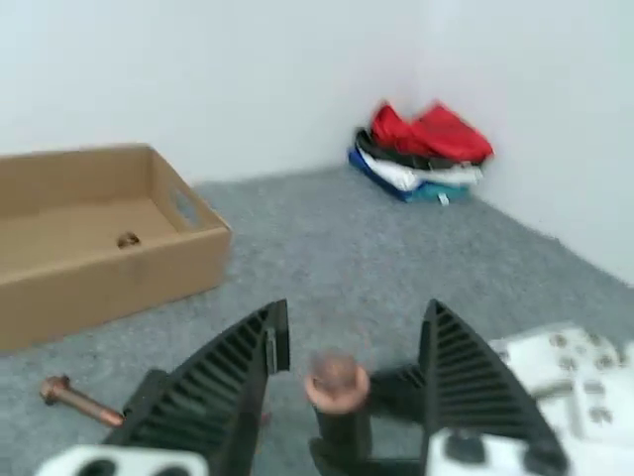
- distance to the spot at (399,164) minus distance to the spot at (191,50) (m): 0.168
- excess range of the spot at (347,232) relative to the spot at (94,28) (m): 0.134
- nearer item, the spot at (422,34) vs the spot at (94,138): spot at (94,138)
